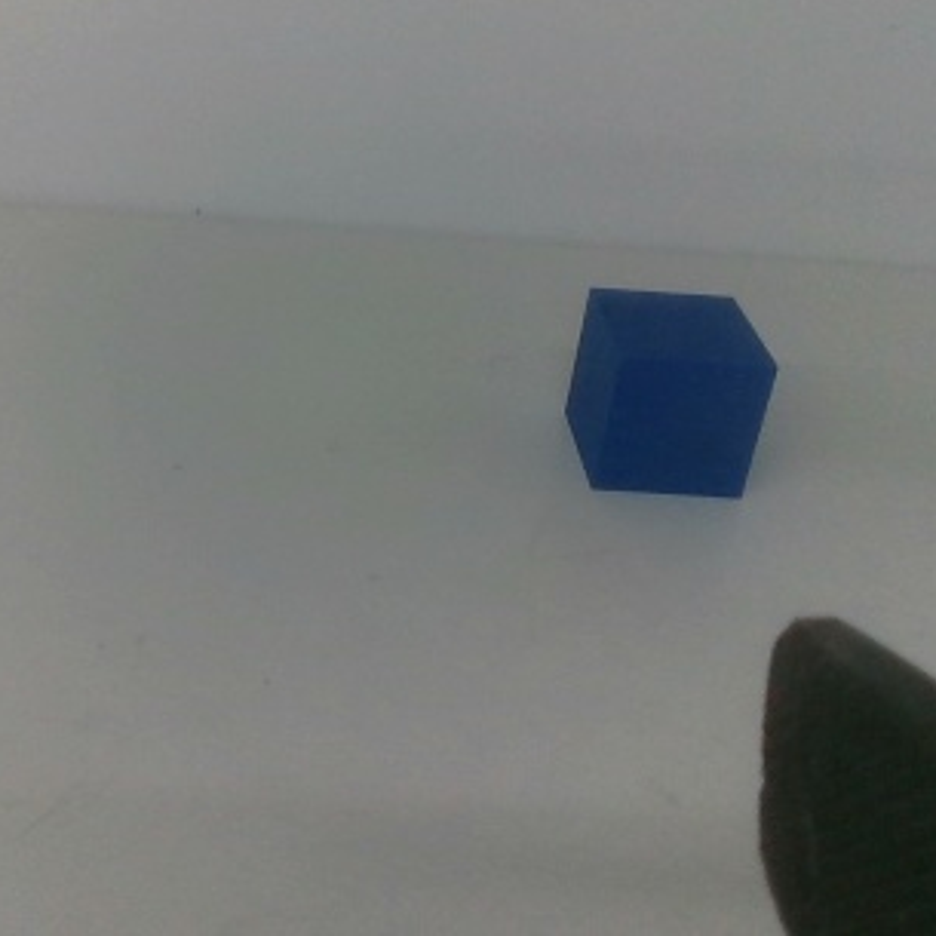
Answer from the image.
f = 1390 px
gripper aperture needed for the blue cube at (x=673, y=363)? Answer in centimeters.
6.4 cm
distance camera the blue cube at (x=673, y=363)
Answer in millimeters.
438 mm
